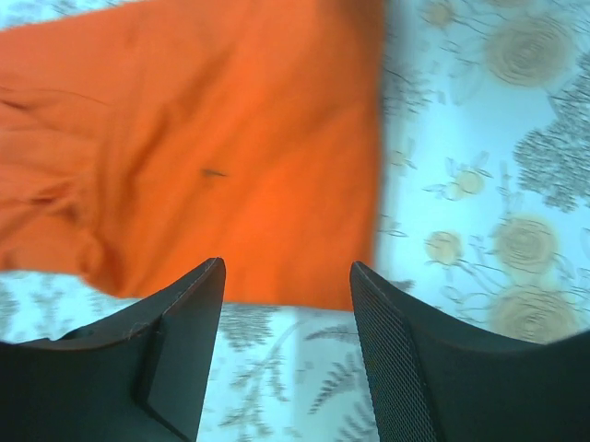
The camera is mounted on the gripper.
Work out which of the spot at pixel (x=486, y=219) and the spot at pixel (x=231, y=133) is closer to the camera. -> the spot at pixel (x=486, y=219)
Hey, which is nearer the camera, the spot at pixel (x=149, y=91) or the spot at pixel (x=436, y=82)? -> the spot at pixel (x=436, y=82)
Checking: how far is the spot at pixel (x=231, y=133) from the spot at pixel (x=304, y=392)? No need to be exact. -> 166 millimetres
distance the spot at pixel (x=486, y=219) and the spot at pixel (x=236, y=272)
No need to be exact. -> 145 millimetres
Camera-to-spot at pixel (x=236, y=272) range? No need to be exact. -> 221 millimetres
